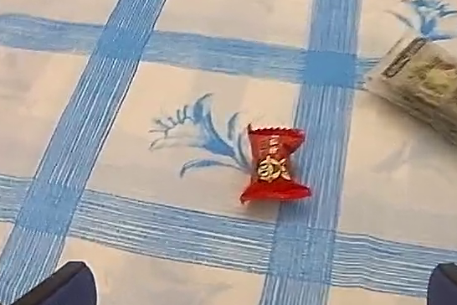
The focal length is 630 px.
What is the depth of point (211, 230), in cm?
28.0
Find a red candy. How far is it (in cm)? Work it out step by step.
Location: (274, 167)
Opposite edges: (272, 127), (275, 203)
Size in pixels = sqrt((275 - 272)^2 + (203 - 127)^2) = 76 px
True size ≈ 3.7 cm
Depth = focal length * true size / size in pixels = 630 * 3.7 / 76 = 30.7 cm
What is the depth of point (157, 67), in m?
0.346
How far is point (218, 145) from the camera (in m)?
0.312
